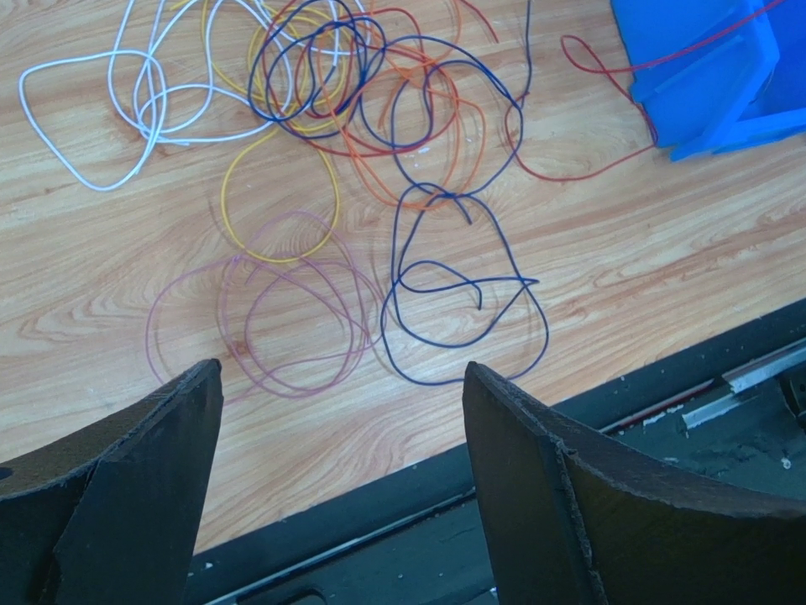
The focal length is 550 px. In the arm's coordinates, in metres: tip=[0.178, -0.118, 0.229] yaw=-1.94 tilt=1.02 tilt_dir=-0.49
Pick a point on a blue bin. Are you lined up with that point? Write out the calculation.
Blue bin: at (768, 60)
Spot straight below the gripper: (276, 379)
Offset right in the image ≈ 0.296 m
Offset up in the image ≈ 0.205 m
Image right, in the arm's axes = (cos(yaw), sin(yaw)) = (cos(-1.94), sin(-1.94)) = (-0.361, -0.933)
Image up, in the arm's axes = (-sin(yaw), cos(yaw)) = (0.933, -0.361)
Move = offset right × image right + offset up × image up = 0.296 × (-0.361, -0.933) + 0.205 × (0.933, -0.361) = (0.084, -0.350) m
New position = tip + move = (0.178, -0.118) + (0.084, -0.350) = (0.262, -0.468) m
Distance to move = √(0.084² + (-0.350)²) = 0.360 m
Lined up (within 0.02 m)? 0.360 ≥ 0.02, so no
